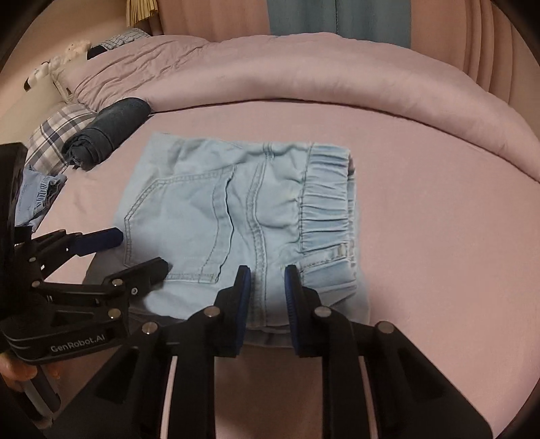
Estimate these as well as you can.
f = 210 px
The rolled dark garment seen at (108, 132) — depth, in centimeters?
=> 32.0
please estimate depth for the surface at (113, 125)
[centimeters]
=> 33.0
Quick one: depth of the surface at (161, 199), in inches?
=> 6.5
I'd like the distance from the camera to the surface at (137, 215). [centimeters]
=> 15.9
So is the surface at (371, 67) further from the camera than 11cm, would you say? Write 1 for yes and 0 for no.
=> 1
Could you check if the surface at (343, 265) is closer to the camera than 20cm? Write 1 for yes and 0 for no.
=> 1
